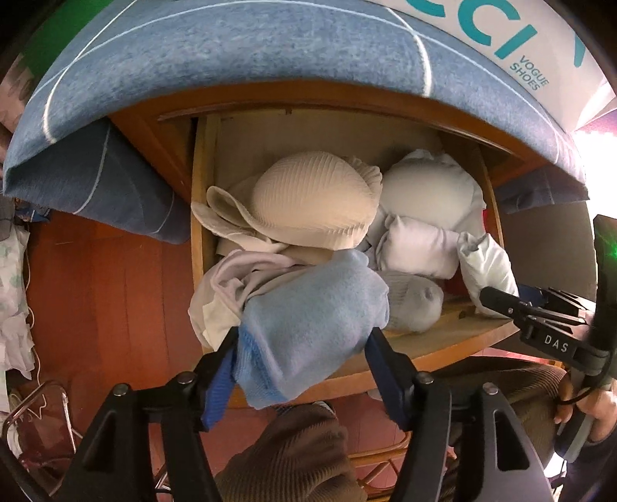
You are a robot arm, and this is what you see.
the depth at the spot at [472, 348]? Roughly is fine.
Around 0.15 m.
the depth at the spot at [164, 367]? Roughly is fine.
Around 0.46 m.
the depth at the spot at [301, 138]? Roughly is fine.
Around 0.27 m.
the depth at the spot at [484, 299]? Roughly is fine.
Around 0.17 m.
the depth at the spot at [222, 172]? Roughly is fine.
Around 0.25 m.
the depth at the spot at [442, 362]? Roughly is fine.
Around 0.15 m.
